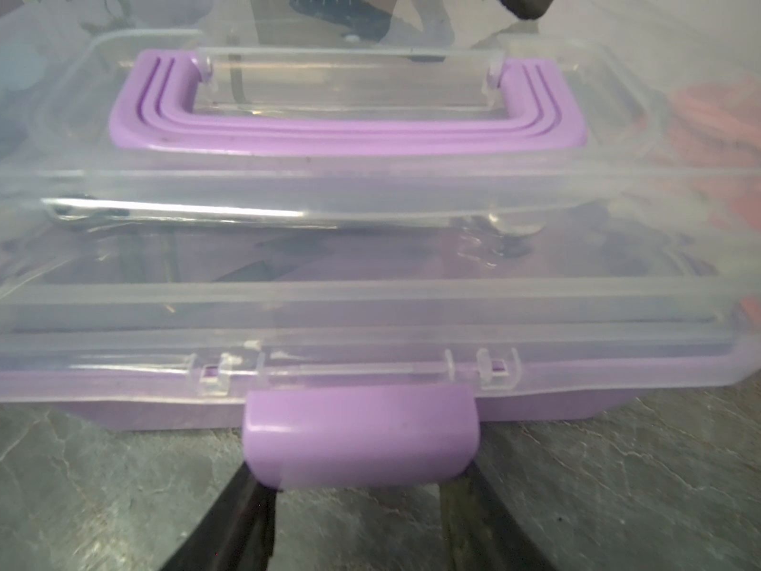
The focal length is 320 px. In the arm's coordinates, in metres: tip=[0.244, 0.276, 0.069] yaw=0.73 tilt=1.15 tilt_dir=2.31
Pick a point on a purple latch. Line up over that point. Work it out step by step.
Purple latch: at (298, 450)
Going straight down, the gripper lands at: (354, 494)
Error right in the picture ≈ -0.010 m
Error up in the picture ≈ -0.006 m, ignoring height (the point only appears above the landing spot because of the viewpoint)
Picture right, in the arm's axes = (cos(yaw), sin(yaw)) = (cos(0.73), sin(0.73)) = (0.745, 0.667)
Picture up, in the arm's axes = (-sin(yaw), cos(yaw)) = (-0.667, 0.745)
Move = error right × picture right + error up × picture up = -0.010 × (0.745, 0.667) + (-0.006) × (-0.667, 0.745) = (-0.003, -0.011) m
New position = tip + move = (0.244, 0.276) + (-0.003, -0.011) = (0.241, 0.265) m
Length of the move = √((-0.003)² + (-0.011)²) = 0.011 m
Lined up before the move (within 0.02 m)? 0.011 < 0.02, so yes
